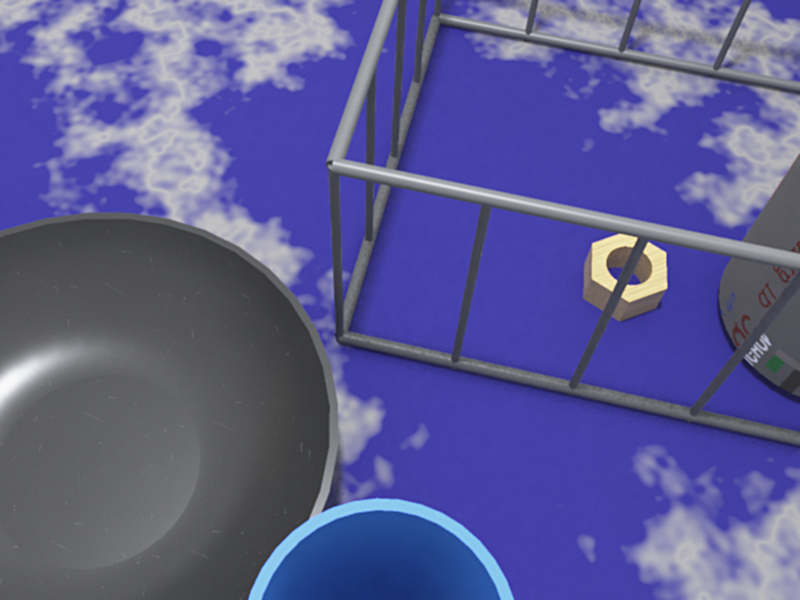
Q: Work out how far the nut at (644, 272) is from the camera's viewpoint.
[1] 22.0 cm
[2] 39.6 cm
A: 2
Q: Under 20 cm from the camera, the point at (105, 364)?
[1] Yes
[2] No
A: 2
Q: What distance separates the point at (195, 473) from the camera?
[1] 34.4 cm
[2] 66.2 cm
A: 1
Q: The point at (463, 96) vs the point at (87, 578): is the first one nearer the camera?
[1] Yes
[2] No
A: 2
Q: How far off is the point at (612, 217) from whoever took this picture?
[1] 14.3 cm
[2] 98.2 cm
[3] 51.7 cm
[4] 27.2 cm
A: 4
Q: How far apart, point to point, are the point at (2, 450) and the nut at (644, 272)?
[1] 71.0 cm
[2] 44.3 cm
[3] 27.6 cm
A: 3
